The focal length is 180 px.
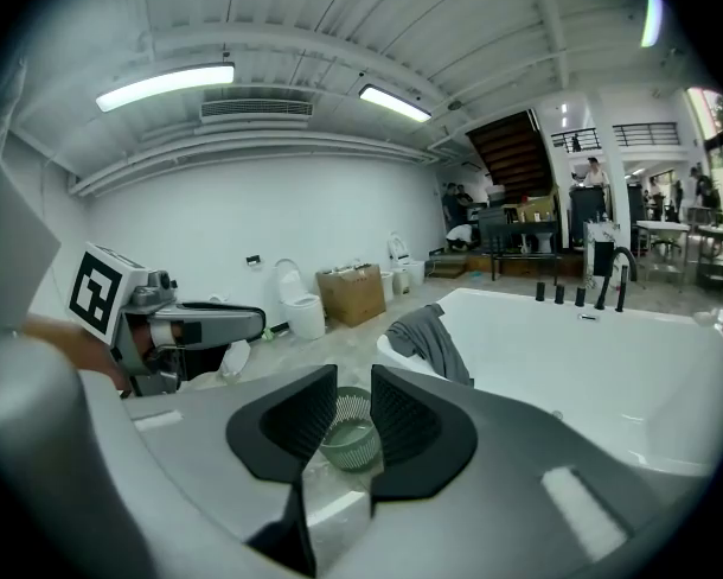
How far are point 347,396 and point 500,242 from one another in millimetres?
3209

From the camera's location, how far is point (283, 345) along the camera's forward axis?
1947 mm

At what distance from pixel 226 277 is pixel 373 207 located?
8.324 feet

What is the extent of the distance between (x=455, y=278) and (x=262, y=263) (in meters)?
3.051

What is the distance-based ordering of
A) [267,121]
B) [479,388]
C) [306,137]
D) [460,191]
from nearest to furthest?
[479,388], [267,121], [306,137], [460,191]

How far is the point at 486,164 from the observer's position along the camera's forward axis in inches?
113.02

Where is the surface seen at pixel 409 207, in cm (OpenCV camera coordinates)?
(101.2, -171.2, 345.4)

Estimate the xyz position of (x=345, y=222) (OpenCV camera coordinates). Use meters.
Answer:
(-0.251, -1.061, 2.707)

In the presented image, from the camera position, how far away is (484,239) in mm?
2814

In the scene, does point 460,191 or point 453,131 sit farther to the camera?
point 460,191

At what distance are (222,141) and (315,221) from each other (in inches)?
63.06

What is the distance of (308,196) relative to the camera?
2.327m

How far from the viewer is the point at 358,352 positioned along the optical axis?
1595 mm

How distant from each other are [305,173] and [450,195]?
346.7 cm

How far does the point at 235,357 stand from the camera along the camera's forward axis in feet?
5.027

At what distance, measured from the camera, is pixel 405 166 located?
10.822 ft

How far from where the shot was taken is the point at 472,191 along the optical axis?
4.678 m

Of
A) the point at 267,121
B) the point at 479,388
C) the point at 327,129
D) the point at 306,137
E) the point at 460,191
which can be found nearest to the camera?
the point at 479,388

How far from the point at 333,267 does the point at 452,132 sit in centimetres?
334.9

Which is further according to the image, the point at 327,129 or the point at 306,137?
the point at 327,129

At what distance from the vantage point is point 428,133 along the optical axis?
8.585 ft

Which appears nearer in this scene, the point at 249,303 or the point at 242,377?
the point at 242,377

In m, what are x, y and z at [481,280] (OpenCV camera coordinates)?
(1.901, -0.122, 2.534)
